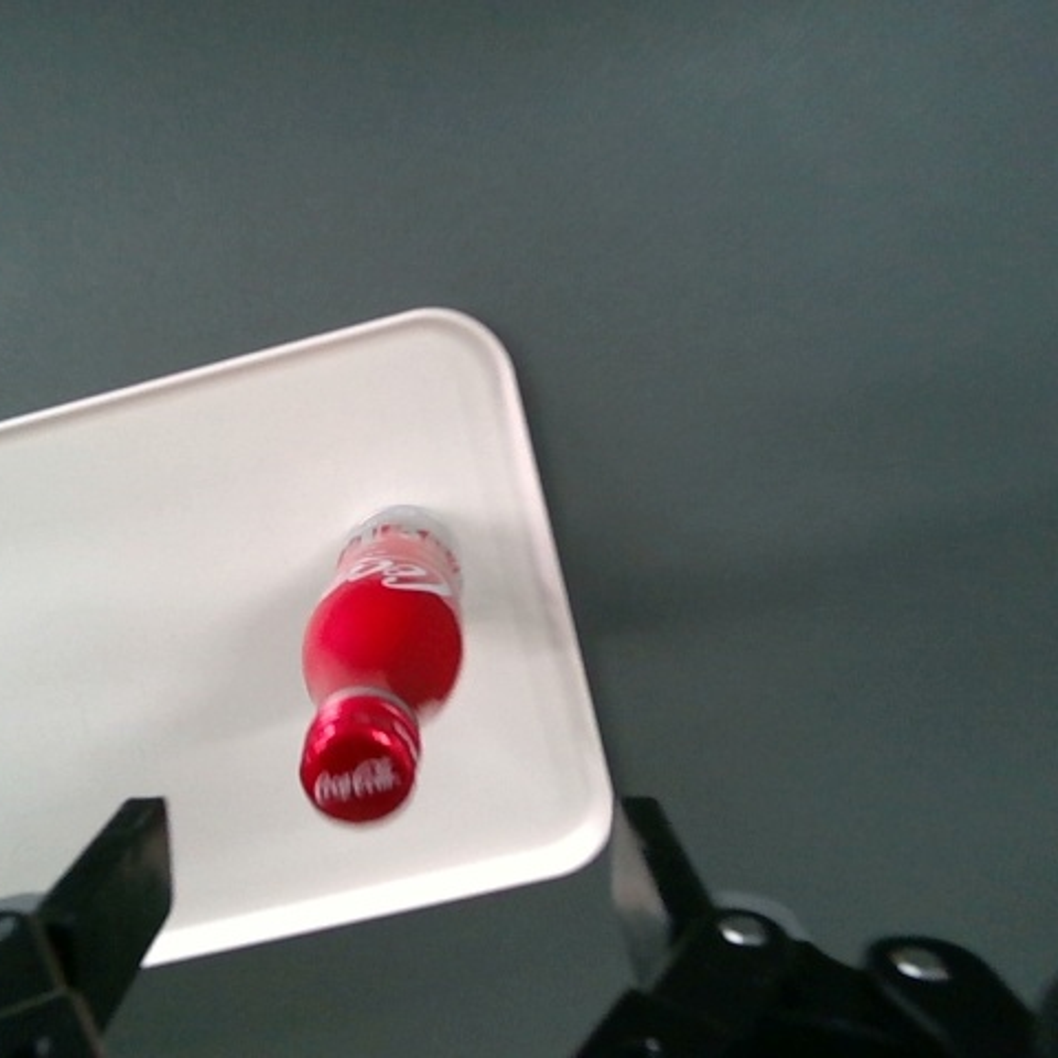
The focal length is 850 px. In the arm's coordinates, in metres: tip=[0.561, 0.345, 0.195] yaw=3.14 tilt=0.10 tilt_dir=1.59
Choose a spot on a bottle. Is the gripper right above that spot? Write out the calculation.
Bottle: at (384, 640)
Spot straight below the gripper: (387, 769)
Gap right in the image ≈ -0.004 m
Gap up in the image ≈ 0.009 m
Image right, in the arm's axes = (cos(yaw), sin(yaw)) = (cos(3.14), sin(3.14)) = (-1.000, 0.002)
Image up, in the arm's axes = (-sin(yaw), cos(yaw)) = (-0.002, -1.000)
Move = gap right × image right + gap up × image up = -0.004 × (-1.000, 0.002) + 0.009 × (-0.002, -1.000) = (0.004, -0.009) m
Target = tip + move = (0.561, 0.345) + (0.004, -0.009) = (0.565, 0.336) m
Distance to move = √(0.004² + (-0.009)²) = 0.010 m
Lined up (within 0.02 m)? 0.010 < 0.02, so yes
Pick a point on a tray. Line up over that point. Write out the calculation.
Tray: at (16, 627)
Spot straight below the gripper: (387, 769)
Gap right in the image ≈ -0.167 m
Gap up in the image ≈ -0.028 m (as if seen from straight overhead; perspective puts the point's pixel above the landing spot)
Image right, in the arm's axes = (cos(yaw), sin(yaw)) = (cos(3.14), sin(3.14)) = (-1.000, 0.002)
Image up, in the arm's axes = (-sin(yaw), cos(yaw)) = (-0.002, -1.000)
Move = gap right × image right + gap up × image up = -0.167 × (-1.000, 0.002) + (-0.028) × (-0.002, -1.000) = (0.167, 0.028) m
Target = tip + move = (0.561, 0.345) + (0.167, 0.028) = (0.728, 0.373) m
Distance to move = √(0.167² + 0.028²) = 0.169 m
Lined up before moving (within 0.02 m)? 0.169 ≥ 0.02, so no
